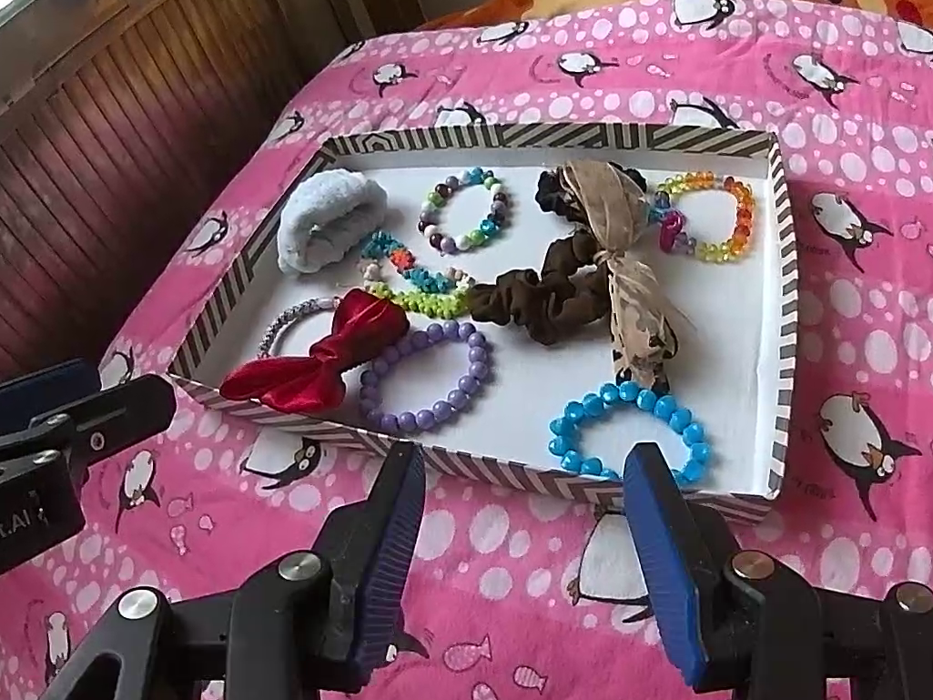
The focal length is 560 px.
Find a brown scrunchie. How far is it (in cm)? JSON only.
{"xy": [557, 300], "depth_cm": 27.9}
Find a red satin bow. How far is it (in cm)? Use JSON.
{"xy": [365, 321], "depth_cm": 28.3}
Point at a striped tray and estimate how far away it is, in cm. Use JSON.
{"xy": [618, 140], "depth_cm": 34.0}
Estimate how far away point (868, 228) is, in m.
0.282
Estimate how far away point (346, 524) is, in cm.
8.9
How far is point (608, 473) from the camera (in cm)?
22.6
